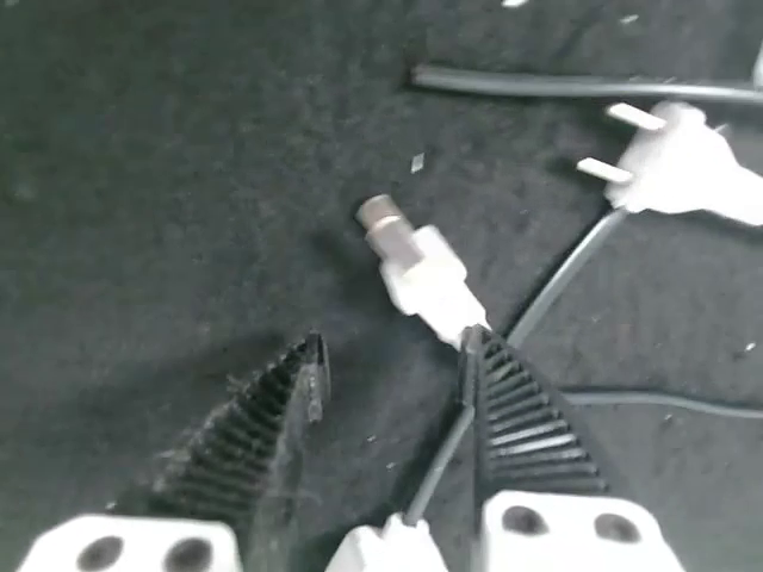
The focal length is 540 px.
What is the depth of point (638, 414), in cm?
17.0
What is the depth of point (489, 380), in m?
0.108
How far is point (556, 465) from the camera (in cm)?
8.9
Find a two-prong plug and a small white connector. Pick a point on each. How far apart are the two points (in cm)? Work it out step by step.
Two-prong plug: at (680, 167), depth ≈ 12.0 cm
Small white connector: at (420, 272), depth ≈ 11.7 cm
Offset in the image plane ≈ 6.2 cm
Depth offset = 12.0 - 11.7 = 0.3 cm
Total distance = √(offset in the image plane² + depth offset²) = √(6.2² + 0.3²) = 6.2 cm
